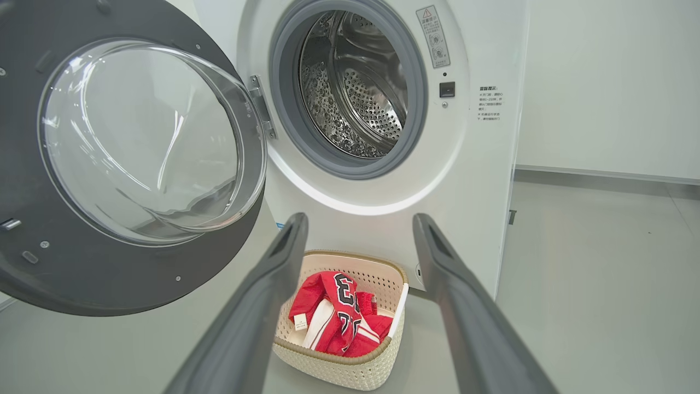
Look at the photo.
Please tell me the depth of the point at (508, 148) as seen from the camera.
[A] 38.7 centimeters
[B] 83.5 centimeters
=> A
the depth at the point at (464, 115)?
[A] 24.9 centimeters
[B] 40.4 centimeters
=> B
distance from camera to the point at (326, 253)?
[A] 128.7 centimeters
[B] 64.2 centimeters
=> B
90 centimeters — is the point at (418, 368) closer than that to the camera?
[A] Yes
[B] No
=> A
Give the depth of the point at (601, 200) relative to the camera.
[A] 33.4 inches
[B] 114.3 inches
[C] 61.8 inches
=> A
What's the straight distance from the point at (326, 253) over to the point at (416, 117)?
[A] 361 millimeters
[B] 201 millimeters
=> A
